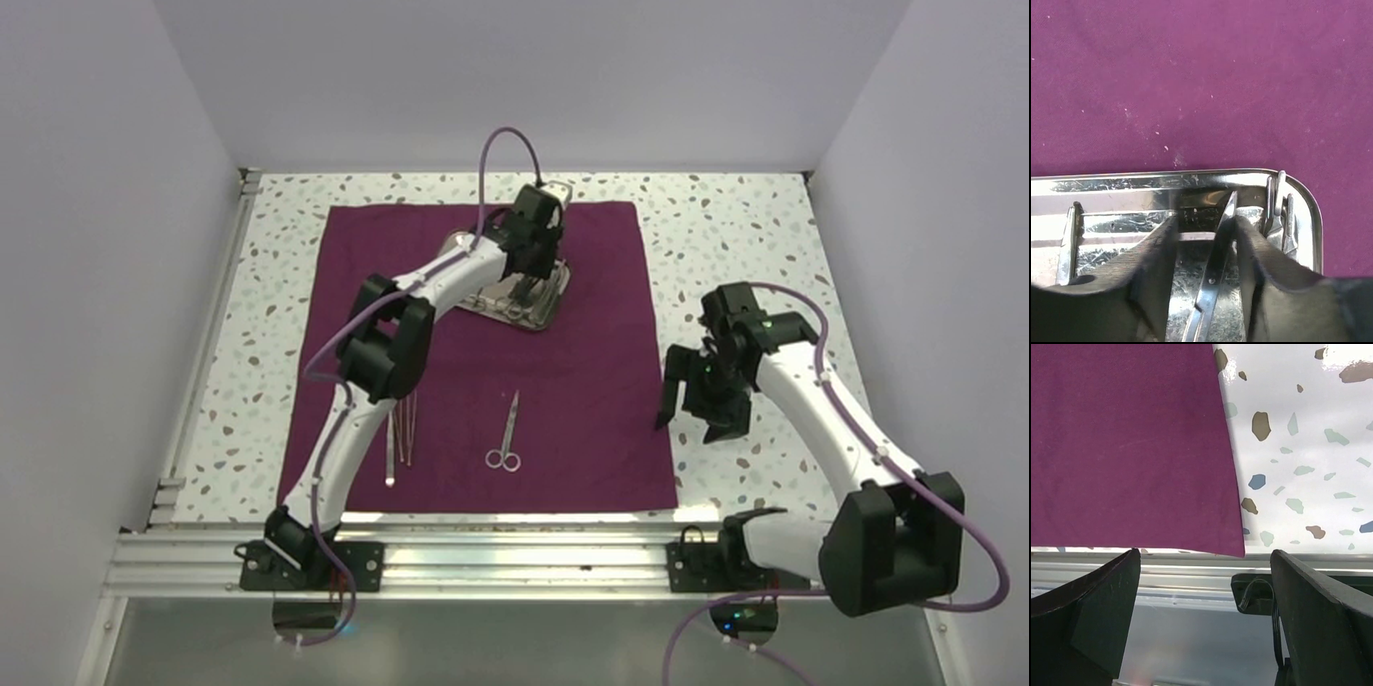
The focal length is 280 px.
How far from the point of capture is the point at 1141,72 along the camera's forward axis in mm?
148

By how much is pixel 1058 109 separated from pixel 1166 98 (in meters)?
0.057

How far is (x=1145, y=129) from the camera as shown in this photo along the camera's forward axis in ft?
0.490

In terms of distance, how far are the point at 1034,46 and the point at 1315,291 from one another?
0.559ft

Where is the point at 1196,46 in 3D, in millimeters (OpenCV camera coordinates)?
(-3, -65, 146)

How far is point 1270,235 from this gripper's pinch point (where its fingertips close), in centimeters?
3.5

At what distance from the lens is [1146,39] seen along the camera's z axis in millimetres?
146

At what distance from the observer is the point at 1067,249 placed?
154 mm

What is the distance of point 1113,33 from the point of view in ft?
0.481

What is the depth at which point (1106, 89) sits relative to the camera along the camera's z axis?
0.149m

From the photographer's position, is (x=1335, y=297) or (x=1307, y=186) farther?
(x=1307, y=186)

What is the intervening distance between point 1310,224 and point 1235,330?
2.90 inches

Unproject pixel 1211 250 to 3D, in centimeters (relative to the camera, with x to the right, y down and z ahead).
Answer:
(0.5, 4.3, 15.0)

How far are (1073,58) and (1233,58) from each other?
8.3 cm

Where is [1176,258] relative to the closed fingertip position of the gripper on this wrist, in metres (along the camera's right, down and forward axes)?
(-0.017, 0.021, 0.002)

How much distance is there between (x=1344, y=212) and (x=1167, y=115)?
111 mm

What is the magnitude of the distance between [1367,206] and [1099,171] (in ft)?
0.490

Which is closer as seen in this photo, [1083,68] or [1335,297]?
[1335,297]

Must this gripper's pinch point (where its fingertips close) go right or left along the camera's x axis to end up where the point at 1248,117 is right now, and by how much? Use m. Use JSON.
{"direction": "right", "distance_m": 0.022}

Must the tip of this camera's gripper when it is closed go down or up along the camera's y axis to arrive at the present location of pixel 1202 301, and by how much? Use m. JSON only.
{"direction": "down", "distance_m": 0.047}

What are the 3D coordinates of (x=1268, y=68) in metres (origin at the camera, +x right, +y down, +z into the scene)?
(0.036, -0.055, 0.146)

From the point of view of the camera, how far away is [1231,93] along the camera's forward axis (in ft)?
0.483

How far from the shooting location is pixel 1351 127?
0.146m

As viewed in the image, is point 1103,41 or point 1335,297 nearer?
point 1335,297

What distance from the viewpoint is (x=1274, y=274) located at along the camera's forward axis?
0.072 meters
